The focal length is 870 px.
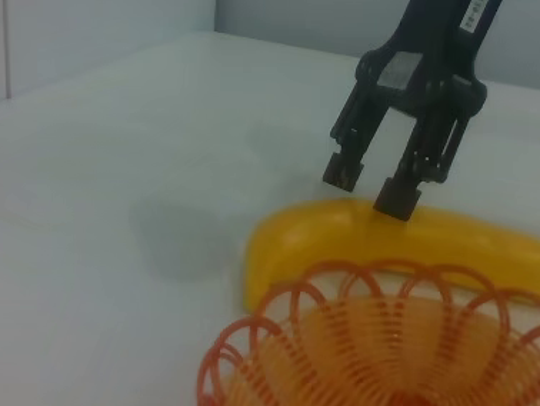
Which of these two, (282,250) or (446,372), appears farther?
(282,250)

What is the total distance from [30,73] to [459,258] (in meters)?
0.436

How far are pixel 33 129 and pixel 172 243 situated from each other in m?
0.219

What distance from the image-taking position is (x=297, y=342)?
14.30 inches

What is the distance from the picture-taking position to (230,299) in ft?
1.477

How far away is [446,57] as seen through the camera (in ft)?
1.486

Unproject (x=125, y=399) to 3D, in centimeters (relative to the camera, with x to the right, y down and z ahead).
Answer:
(-6.1, 8.2, 36.4)

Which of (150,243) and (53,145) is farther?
(53,145)

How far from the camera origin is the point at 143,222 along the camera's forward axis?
0.526m

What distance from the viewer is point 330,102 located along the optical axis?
0.805 metres

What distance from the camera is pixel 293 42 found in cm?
105.6

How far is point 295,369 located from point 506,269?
165 mm

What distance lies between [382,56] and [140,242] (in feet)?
0.562

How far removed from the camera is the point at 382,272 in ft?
1.591

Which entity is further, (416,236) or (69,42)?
(69,42)

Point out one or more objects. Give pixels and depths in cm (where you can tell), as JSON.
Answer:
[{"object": "basket", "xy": [242, 353]}, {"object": "banana", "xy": [477, 249], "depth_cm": 47.2}]

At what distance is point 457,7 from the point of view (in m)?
0.452

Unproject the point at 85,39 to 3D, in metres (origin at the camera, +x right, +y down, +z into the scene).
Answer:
(-0.175, -0.155, 0.811)
